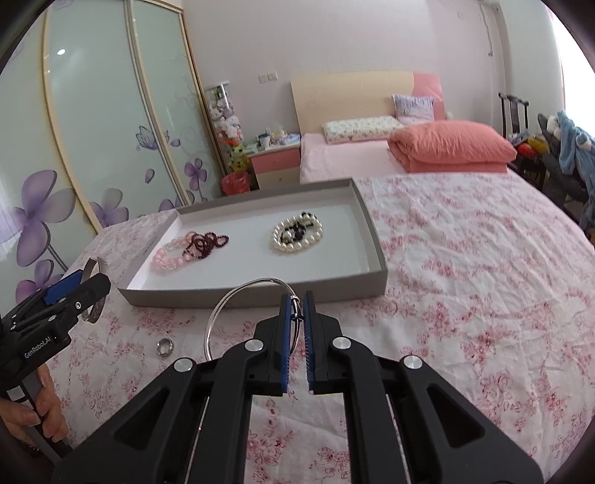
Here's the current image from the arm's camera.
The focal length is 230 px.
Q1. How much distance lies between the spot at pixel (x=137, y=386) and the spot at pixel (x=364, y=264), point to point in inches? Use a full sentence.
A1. The real-world distance between the spot at pixel (x=137, y=386) and the spot at pixel (x=364, y=264) is approximately 11.0 inches.

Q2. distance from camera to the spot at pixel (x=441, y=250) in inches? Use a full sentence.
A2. The picture puts the spot at pixel (x=441, y=250) at a depth of 9.1 inches.

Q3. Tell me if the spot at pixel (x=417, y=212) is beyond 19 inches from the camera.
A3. No

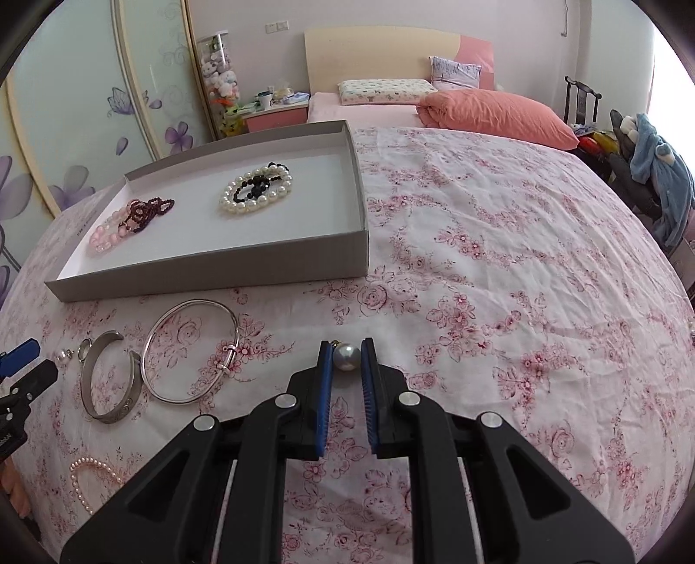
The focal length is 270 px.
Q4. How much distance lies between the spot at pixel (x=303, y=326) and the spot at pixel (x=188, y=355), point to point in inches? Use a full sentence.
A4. The real-world distance between the spot at pixel (x=303, y=326) and the spot at pixel (x=188, y=355) is approximately 2.8 inches.

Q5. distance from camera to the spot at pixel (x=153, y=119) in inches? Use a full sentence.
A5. The picture puts the spot at pixel (x=153, y=119) at a depth of 41.8 inches.

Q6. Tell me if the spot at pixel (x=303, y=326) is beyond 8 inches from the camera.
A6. No

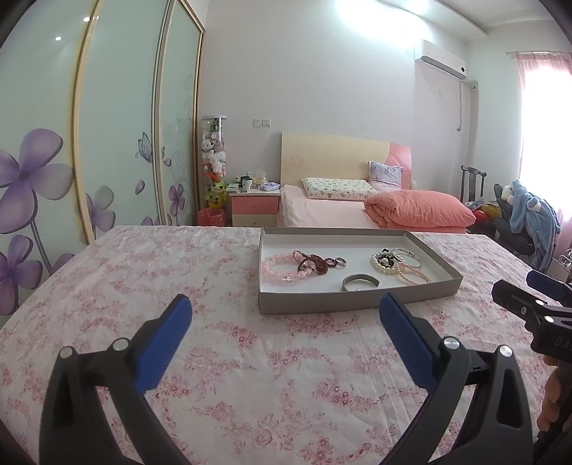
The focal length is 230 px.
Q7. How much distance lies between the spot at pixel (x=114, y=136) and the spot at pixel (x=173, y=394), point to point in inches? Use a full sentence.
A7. The real-world distance between the spot at pixel (x=114, y=136) and the spot at pixel (x=173, y=394) is approximately 48.8 inches.

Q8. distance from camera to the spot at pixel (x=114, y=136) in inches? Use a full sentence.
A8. The picture puts the spot at pixel (x=114, y=136) at a depth of 33.7 inches.

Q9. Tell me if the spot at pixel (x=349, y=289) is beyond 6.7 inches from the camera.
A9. Yes

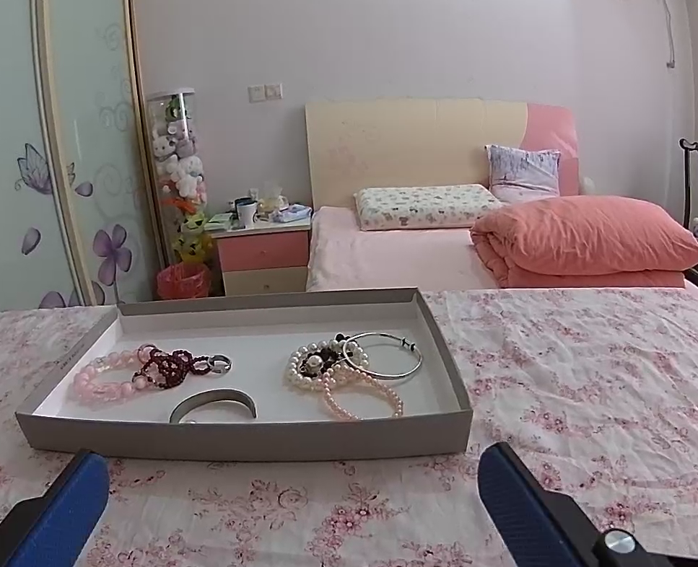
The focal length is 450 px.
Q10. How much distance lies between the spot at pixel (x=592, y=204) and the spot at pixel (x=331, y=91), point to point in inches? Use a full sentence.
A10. The real-world distance between the spot at pixel (x=592, y=204) and the spot at pixel (x=331, y=91) is approximately 57.0 inches.

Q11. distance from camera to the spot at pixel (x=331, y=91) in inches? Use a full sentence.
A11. The picture puts the spot at pixel (x=331, y=91) at a depth of 85.7 inches.

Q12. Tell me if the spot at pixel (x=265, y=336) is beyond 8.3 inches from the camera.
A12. Yes

